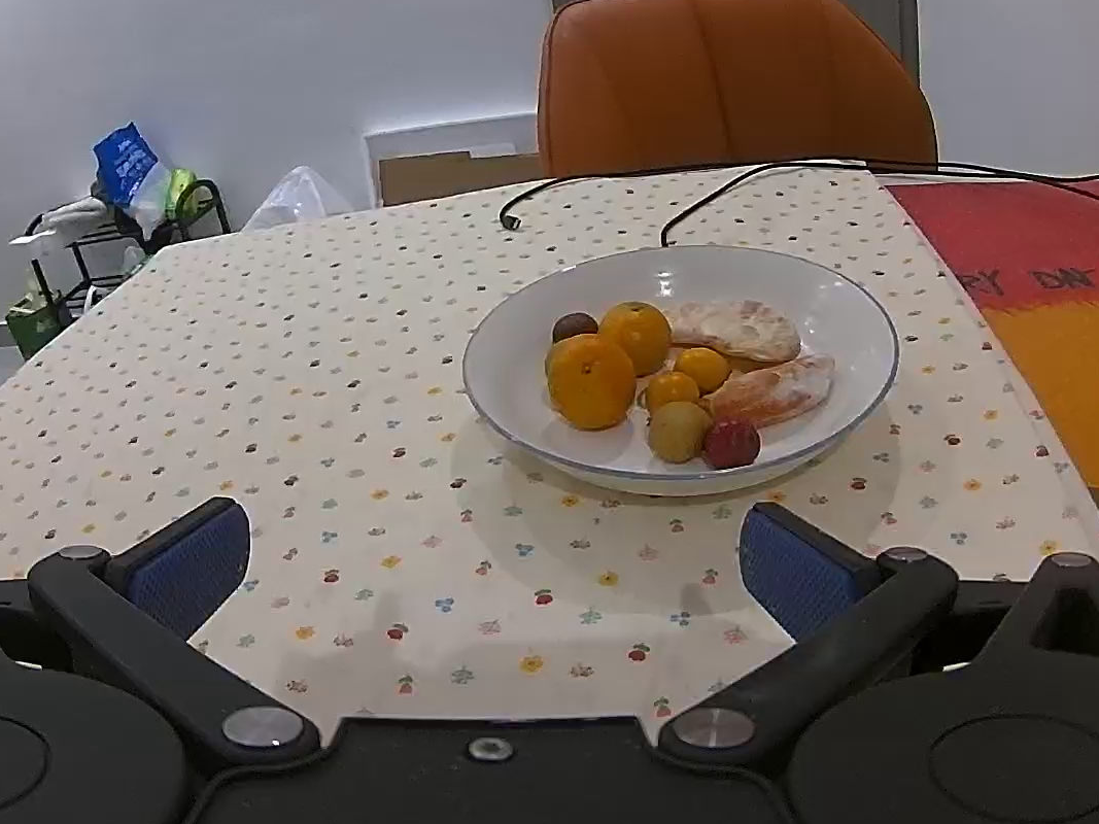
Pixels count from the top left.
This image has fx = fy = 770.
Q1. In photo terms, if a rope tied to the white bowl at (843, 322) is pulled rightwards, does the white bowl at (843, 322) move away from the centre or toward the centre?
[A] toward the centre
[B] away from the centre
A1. B

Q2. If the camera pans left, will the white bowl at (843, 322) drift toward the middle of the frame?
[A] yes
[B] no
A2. B

